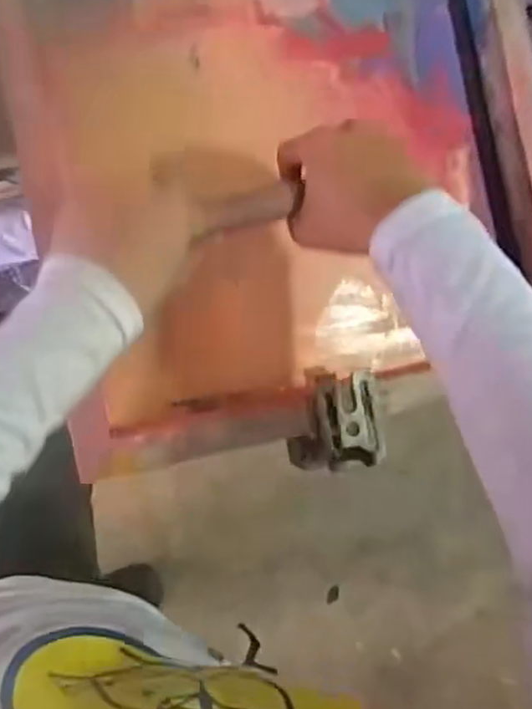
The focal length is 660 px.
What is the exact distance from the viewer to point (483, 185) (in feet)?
2.08

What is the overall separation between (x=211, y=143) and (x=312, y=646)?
1249 millimetres

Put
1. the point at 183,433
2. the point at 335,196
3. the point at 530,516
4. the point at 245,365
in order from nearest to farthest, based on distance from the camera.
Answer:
the point at 530,516
the point at 335,196
the point at 183,433
the point at 245,365

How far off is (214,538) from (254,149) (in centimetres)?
101.3

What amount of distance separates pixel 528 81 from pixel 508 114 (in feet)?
0.10

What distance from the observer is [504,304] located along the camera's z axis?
40.8cm

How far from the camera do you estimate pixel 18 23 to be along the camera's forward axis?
48.2cm

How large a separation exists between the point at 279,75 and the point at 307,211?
178 millimetres

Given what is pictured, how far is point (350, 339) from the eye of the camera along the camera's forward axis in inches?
25.93

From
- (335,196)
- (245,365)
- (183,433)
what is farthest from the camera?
(245,365)

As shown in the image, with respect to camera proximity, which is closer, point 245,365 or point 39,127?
point 39,127

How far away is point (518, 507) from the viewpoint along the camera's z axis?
39.4cm

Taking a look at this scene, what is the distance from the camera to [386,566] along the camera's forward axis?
5.550ft

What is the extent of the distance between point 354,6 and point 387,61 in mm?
57

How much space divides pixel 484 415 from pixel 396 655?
4.316 ft

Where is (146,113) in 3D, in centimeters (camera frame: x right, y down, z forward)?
(-10.2, -20.6, 54.0)

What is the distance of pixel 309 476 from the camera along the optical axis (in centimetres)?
174.2

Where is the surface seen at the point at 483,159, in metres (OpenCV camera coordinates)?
(0.193, -0.181, 0.633)

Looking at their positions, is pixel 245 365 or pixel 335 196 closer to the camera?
pixel 335 196

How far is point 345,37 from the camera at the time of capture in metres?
0.59

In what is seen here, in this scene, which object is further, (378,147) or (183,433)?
(183,433)

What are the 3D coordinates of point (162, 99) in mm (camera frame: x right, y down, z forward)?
(-89, -219, 545)

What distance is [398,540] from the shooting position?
166.7cm
